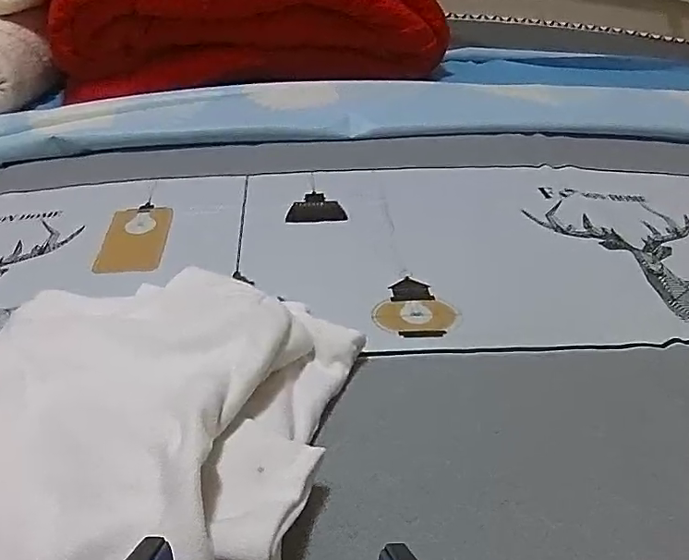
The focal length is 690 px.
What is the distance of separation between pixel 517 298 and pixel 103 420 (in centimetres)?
33.2

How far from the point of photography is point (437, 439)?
1.318 ft

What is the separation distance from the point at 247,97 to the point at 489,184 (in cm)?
37.3

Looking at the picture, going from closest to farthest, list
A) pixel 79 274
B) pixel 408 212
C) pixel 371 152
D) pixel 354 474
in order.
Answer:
1. pixel 354 474
2. pixel 79 274
3. pixel 408 212
4. pixel 371 152

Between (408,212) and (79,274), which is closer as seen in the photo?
(79,274)

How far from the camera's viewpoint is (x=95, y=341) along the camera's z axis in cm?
41.5

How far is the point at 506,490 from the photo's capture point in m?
0.37

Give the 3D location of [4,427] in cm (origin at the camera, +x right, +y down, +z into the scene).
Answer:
(-18.3, 7.5, 33.4)

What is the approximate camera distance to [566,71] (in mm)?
1115

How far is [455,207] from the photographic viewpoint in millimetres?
669

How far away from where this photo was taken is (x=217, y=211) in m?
0.66

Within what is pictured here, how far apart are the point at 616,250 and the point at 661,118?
0.39m

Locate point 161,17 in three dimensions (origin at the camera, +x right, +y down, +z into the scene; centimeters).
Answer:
(-24.9, -38.2, 91.3)

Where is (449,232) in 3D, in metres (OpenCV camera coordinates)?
(0.095, -0.044, 0.623)

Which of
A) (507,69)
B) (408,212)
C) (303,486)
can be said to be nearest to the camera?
(303,486)

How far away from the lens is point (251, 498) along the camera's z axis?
31.6cm

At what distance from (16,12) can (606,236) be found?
87.8 centimetres

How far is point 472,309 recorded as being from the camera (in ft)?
1.71

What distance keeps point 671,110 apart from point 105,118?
0.78 meters

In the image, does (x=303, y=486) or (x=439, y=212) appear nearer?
(x=303, y=486)

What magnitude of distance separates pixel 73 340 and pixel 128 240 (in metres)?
0.21

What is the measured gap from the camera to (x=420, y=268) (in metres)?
0.57

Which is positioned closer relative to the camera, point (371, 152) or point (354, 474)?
point (354, 474)
